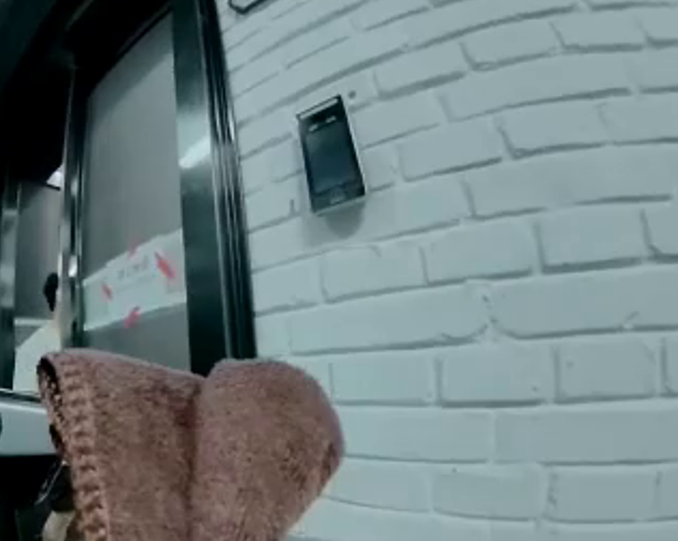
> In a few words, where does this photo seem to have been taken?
Beside a doorway
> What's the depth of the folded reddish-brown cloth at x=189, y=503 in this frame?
5.6 cm
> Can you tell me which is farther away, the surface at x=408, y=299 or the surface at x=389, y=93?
the surface at x=389, y=93
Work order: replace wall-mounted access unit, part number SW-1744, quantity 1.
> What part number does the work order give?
Part number SW-1744
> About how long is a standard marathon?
A standard marathon is about 42.2 kilometres long.
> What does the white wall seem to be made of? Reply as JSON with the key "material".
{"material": "brick"}
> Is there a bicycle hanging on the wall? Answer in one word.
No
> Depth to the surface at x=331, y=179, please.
43.4 cm
